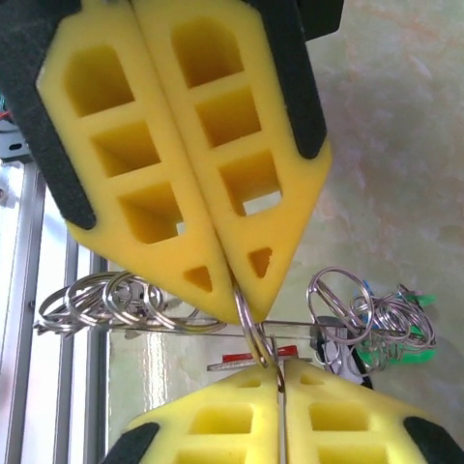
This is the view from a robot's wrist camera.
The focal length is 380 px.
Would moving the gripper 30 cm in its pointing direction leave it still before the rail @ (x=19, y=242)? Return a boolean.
False

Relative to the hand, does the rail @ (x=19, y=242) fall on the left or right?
I'd say left.

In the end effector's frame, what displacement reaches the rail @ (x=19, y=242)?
Go 19.4 cm to the left, 5.2 cm down and 18.3 cm forward.

